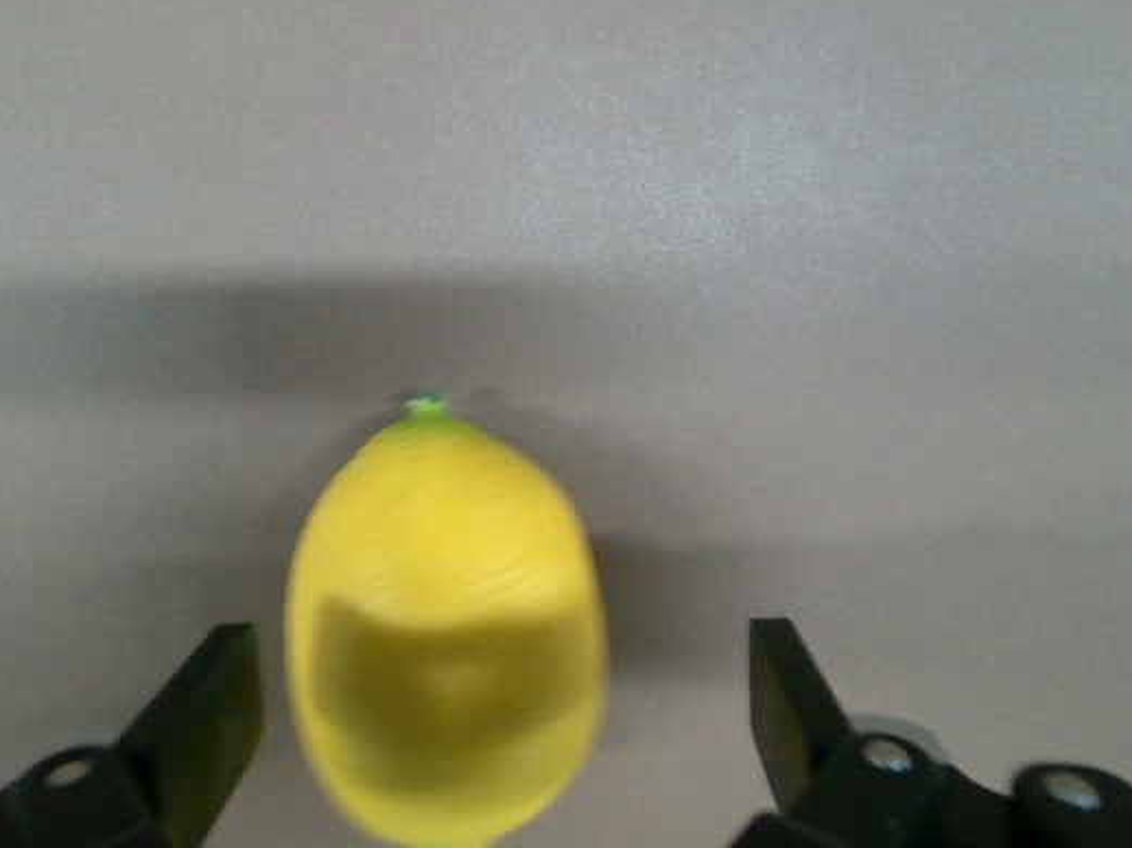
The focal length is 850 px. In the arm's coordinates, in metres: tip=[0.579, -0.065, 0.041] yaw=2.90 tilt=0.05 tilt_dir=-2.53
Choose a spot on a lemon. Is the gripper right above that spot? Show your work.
Lemon: at (444, 619)
Going straight down, the gripper lands at: (507, 634)
Offset right in the picture ≈ -0.011 m
Offset up in the picture ≈ 0.008 m
Picture right, in the arm's axes = (cos(yaw), sin(yaw)) = (cos(2.90), sin(2.90)) = (-0.971, 0.239)
Picture up, in the arm's axes = (-sin(yaw), cos(yaw)) = (-0.239, -0.971)
Move = offset right × picture right + offset up × picture up = -0.011 × (-0.971, 0.239) + 0.008 × (-0.239, -0.971) = (0.009, -0.010) m
Target = tip + move = (0.579, -0.065) + (0.009, -0.010) = (0.588, -0.075) m
Length of the move = √(0.009² + (-0.010)²) = 0.013 m
Lined up (within 0.02 m)? 0.013 < 0.02, so yes
